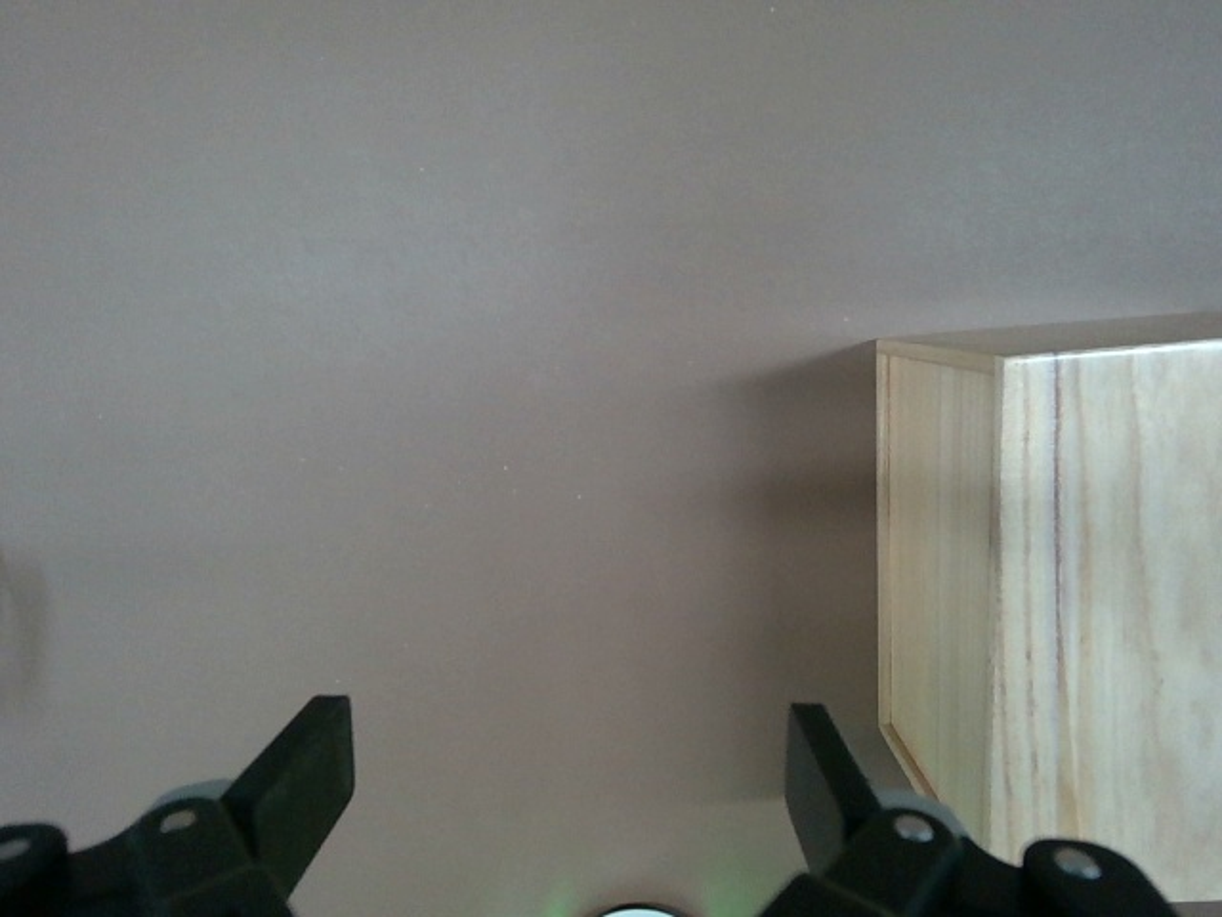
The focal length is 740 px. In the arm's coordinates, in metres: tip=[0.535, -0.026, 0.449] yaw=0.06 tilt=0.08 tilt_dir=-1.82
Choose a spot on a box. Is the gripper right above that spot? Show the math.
Box: pixel (1041, 593)
Where the gripper would land: (618, 449)
Offset right in the image ≈ 0.241 m
Offset up in the image ≈ -0.056 m
Image right, in the arm's axes = (cos(yaw), sin(yaw)) = (cos(0.06), sin(0.06)) = (0.998, 0.060)
Image up, in the arm's axes = (-sin(yaw), cos(yaw)) = (-0.060, 0.998)
Move = offset right · image right + offset up · image up = 0.241 · (0.998, 0.060) + (-0.056) · (-0.060, 0.998) = (0.244, -0.041) m
Goal = tip + move = (0.535, -0.026) + (0.244, -0.041) = (0.779, -0.067) m
Distance to move = √(0.244² + (-0.041)²) = 0.247 m
Lined up (within 0.02 m)? 0.247 ≥ 0.02, so no
